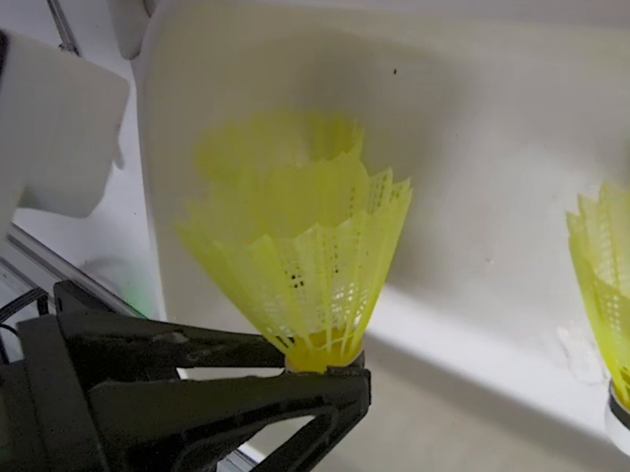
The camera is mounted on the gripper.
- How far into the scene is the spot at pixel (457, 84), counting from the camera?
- ~193 mm
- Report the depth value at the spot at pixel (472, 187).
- ~194 mm
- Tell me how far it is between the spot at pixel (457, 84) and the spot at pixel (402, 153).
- ~35 mm
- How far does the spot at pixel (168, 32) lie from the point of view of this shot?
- ~209 mm
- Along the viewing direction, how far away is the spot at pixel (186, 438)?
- ~143 mm
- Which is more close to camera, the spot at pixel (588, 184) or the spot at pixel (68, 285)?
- the spot at pixel (588, 184)
